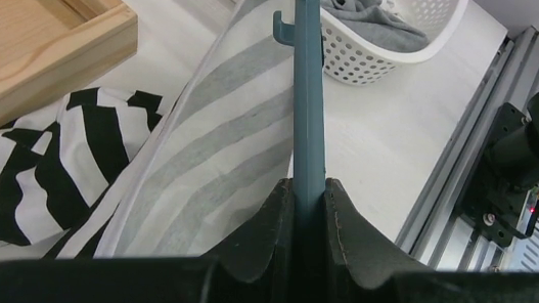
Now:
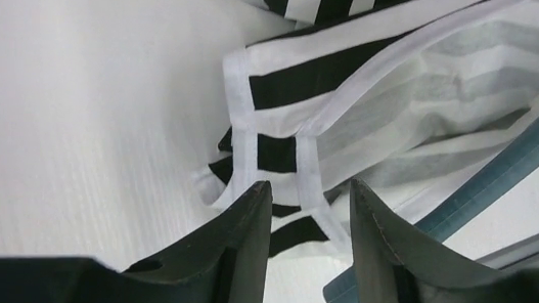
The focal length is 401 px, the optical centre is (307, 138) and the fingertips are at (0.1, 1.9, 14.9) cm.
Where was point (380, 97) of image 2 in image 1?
[165, 240]
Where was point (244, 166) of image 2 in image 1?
out of view
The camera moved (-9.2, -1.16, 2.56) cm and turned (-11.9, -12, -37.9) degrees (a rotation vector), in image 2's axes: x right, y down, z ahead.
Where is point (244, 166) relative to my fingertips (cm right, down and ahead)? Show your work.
Match in image 1: out of view, so can't triangulate
Depth by eye ≈ 20.6 cm
Right of the camera = (x - centre x) × depth / focal length = (244 - 307) × 20.6 / 401 = -3.2 cm
Down from the camera = (y - centre y) × depth / focal length = (166 - 138) × 20.6 / 401 = 1.4 cm
From the fingertips = (right, down, depth) - fingertips = (-3.2, 1.4, 20.6) - (0.1, 1.9, 14.9) = (-3.3, -0.5, 5.7) cm
Between the fingers? no
